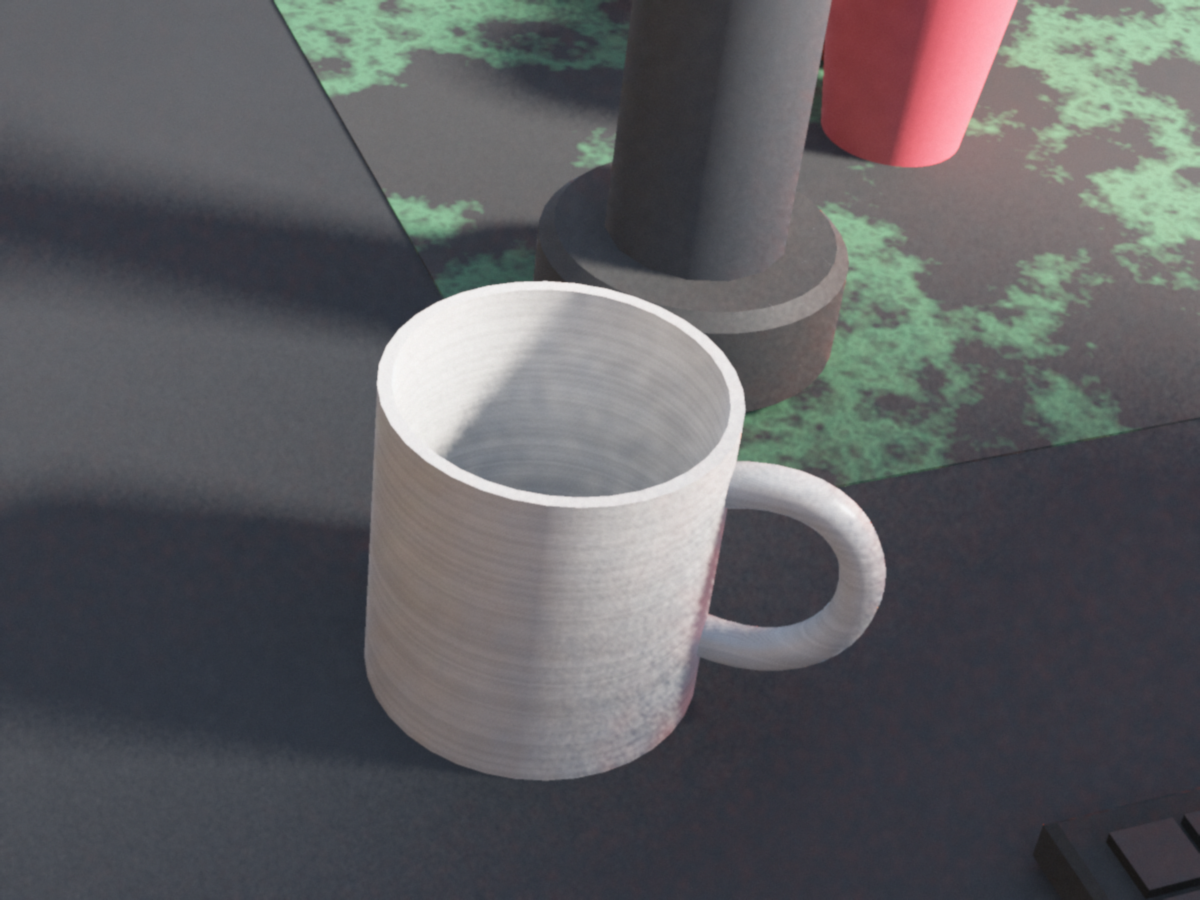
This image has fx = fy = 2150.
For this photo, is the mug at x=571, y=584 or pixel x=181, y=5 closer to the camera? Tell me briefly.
Between the mug at x=571, y=584 and pixel x=181, y=5, the lens is nearest to the mug at x=571, y=584.
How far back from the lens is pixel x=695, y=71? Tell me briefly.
The estimated depth of pixel x=695, y=71 from the camera is 0.533m.
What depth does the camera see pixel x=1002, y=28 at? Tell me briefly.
Along the camera's viewing axis, pixel x=1002, y=28 is 0.672m out.
